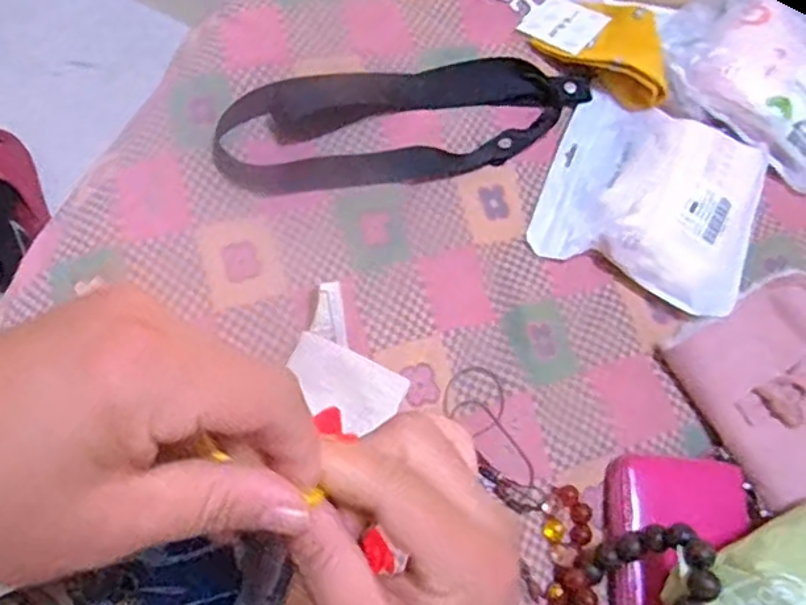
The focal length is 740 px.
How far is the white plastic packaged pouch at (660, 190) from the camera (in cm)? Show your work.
Edges: (551, 164), (750, 240)
True size ≈ 16.7 cm
Apparent size = √((750 - 551)² + (240 - 164)²) = 213 px
Distance from the camera = focal length × true size / apparent size = 740 × 16.7 / 213 = 58.0 cm
